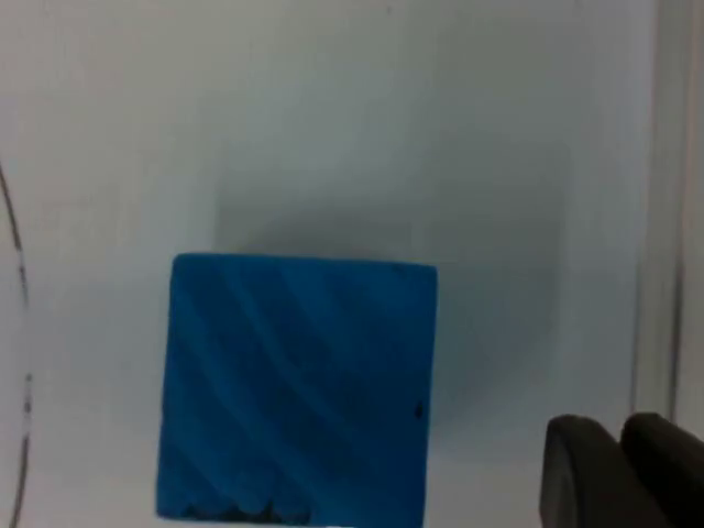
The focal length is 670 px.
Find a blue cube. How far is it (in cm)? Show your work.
Location: (298, 385)
Edge pixels: (163, 385), (430, 397)
Span in the image = √((430 - 163)² + (397 - 385)²) = 267 px
Physical span ≈ 4.8 cm
Depth = focal length · physical span / span in the image = 670 · 4.8 / 267 = 12.0 cm
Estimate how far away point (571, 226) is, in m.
0.175
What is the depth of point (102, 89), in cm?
17.7
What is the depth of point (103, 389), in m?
0.174
